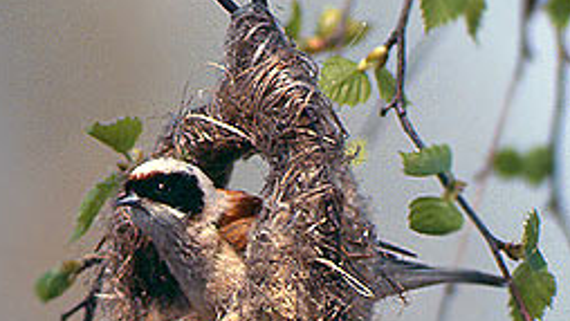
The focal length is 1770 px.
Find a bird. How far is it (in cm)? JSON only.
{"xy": [225, 234], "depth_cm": 51.1}
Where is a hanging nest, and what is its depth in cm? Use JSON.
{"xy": [279, 250], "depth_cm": 45.8}
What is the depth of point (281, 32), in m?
0.479
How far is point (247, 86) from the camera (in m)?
0.477
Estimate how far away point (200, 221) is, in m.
0.503
